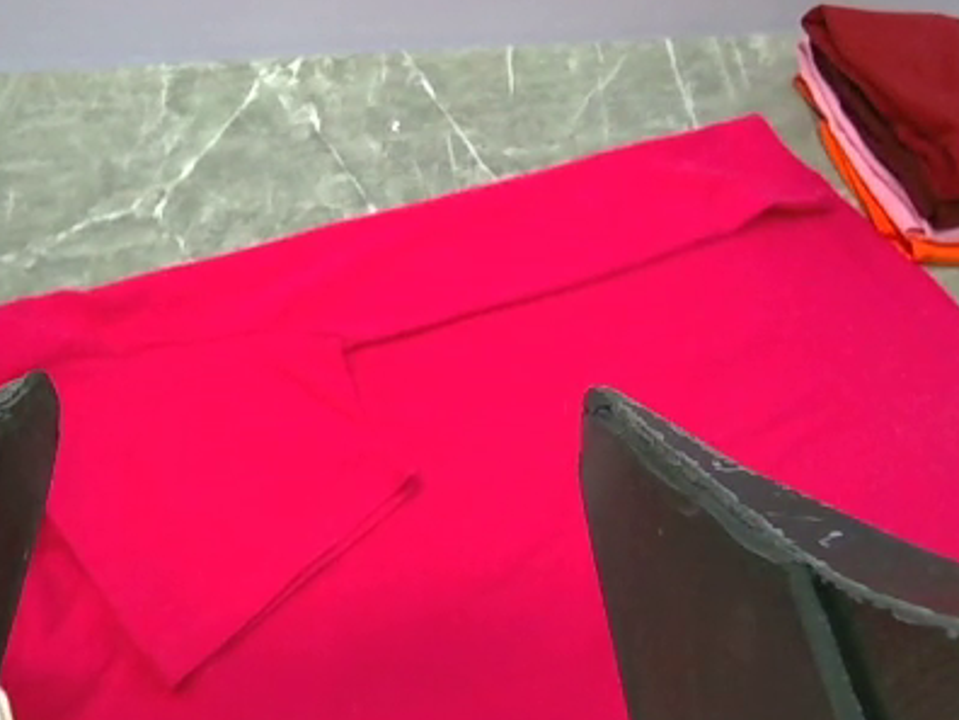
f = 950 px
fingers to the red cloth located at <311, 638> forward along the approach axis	76 mm
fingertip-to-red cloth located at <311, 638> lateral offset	left by 15 mm
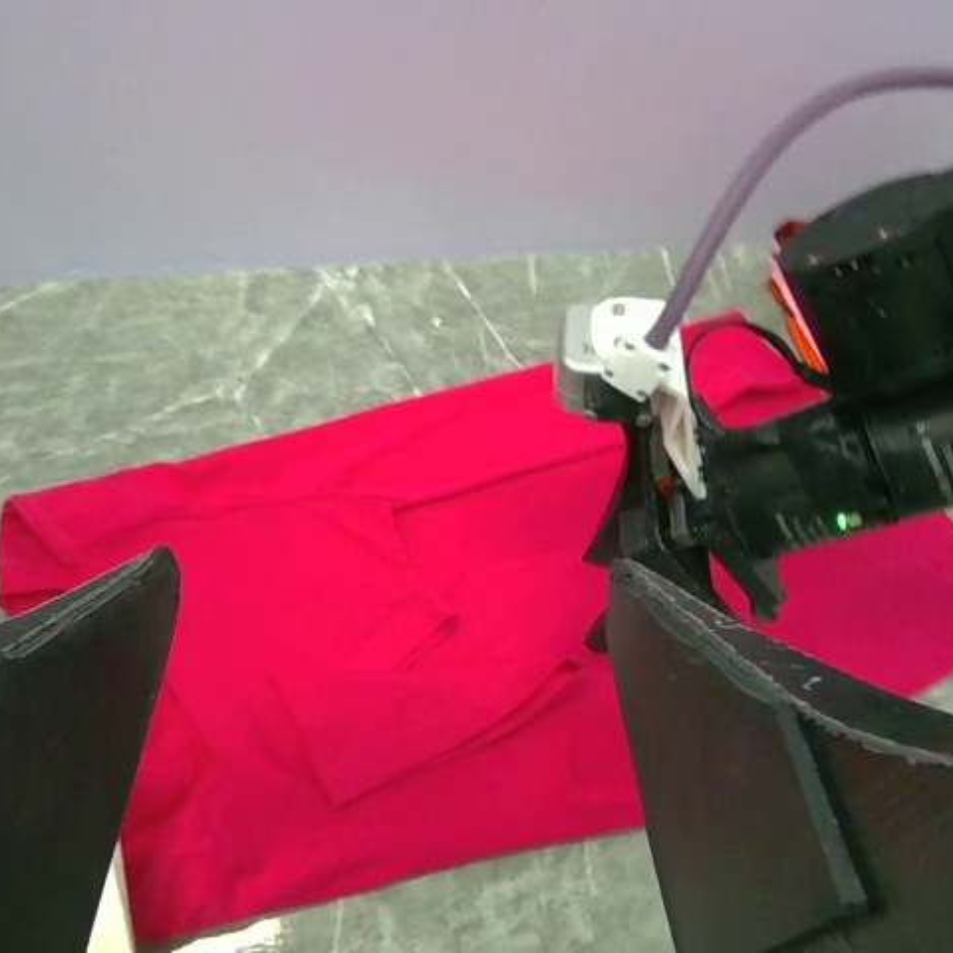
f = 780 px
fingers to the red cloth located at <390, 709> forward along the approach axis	105 mm
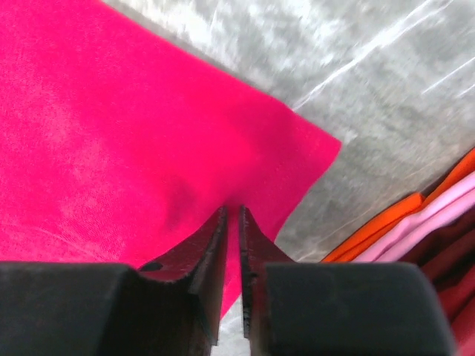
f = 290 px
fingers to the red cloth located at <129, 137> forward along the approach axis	14 mm
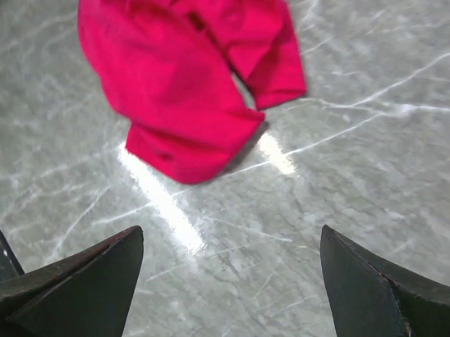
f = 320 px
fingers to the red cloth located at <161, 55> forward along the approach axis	223 mm
